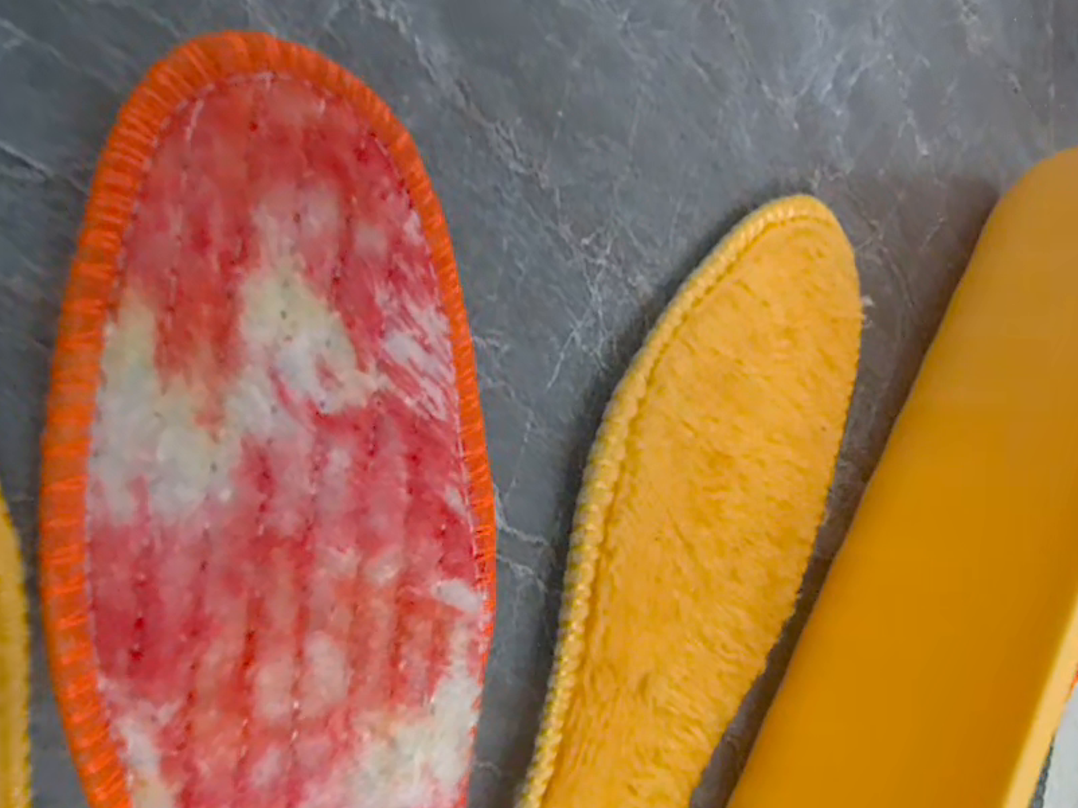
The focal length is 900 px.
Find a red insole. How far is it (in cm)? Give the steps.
Location: (262, 449)
Endpoints: (55, 674), (482, 660)
Apparent size = √((482 − 55)² + (674 − 660)²) = 427 px
Physical size ≈ 6.8 cm
Depth = focal length × physical size ÷ apparent size = 900 × 6.8 ÷ 427 = 14.3 cm
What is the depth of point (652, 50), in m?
0.183
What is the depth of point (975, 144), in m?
0.270
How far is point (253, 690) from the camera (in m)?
0.138
